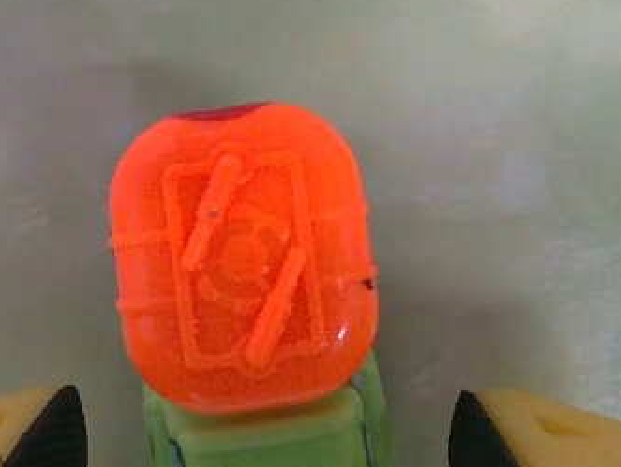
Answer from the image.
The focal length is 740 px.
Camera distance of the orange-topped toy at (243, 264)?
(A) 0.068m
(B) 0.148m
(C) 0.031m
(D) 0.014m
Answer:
(A) 0.068m
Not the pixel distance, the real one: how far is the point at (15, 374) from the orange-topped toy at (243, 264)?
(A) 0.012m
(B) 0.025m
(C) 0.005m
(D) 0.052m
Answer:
(D) 0.052m
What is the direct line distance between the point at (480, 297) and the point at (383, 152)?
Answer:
0.024m
